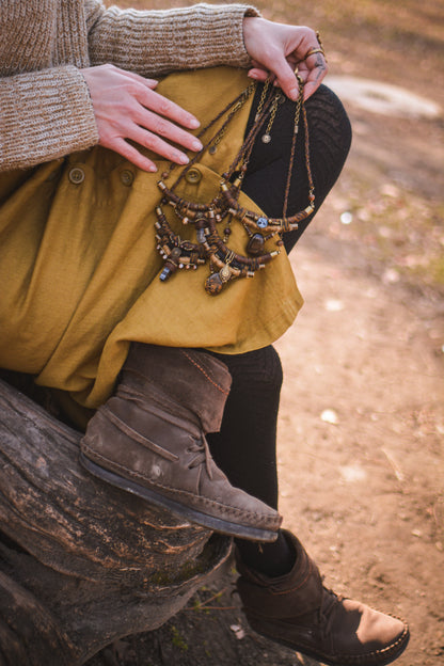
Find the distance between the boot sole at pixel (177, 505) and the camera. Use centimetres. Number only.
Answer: 98.7
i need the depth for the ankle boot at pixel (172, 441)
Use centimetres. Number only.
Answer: 99.6
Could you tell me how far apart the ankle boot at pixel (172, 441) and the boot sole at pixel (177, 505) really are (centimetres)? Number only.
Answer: 7.5
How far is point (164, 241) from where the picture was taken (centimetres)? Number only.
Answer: 102.6
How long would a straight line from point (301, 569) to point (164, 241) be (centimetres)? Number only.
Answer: 52.0
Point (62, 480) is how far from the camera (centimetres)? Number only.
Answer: 100.9
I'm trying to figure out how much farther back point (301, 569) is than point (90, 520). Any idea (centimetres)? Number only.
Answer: 19.3
